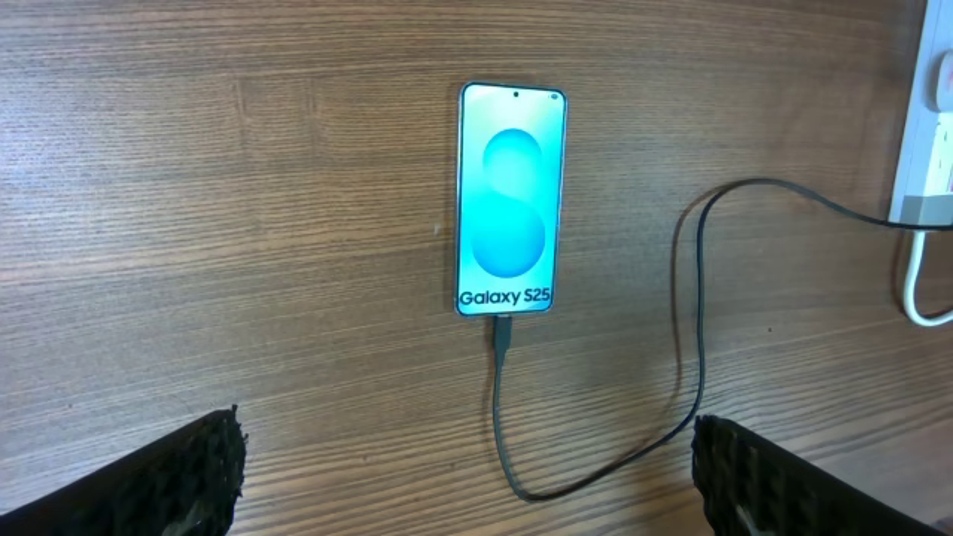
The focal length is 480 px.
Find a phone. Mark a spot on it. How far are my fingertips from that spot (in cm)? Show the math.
Where the fingertips would meet: pixel (472, 440), depth ≈ 9.5 cm
Phone: pixel (511, 140), depth ≈ 30.1 cm
Forward = object depth - fingertip depth = 30.1 - 9.5 = 20.6 cm
Right of the fingertips ≈ 2.2 cm
Down from the fingertips ≈ -11.4 cm
Straight-line distance = √(forward² + right² + down²) = √(20.6² + 2.2² + (-11.4)²) = 23.6 cm
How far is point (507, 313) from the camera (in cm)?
32.7
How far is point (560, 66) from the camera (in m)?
0.310
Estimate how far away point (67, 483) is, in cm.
27.0
